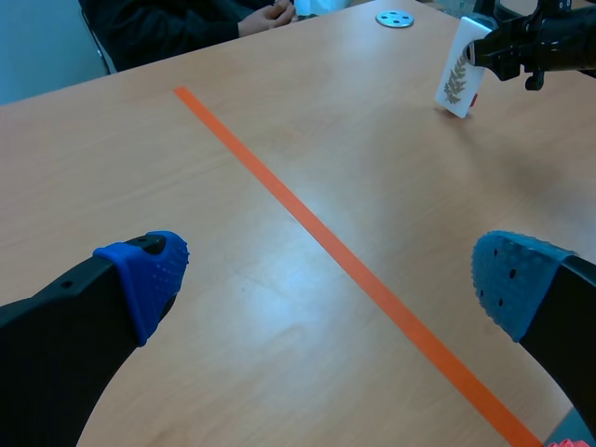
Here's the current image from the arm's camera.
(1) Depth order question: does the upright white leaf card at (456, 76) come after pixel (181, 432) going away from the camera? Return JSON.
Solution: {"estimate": true}
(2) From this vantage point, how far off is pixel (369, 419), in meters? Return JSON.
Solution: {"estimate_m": 0.277}
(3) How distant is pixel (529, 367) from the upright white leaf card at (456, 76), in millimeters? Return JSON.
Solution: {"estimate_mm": 370}
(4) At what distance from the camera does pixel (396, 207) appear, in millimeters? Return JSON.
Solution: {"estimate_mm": 413}
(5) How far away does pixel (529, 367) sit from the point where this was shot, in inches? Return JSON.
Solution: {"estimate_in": 12.0}
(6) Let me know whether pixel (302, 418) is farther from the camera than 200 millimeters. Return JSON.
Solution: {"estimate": true}
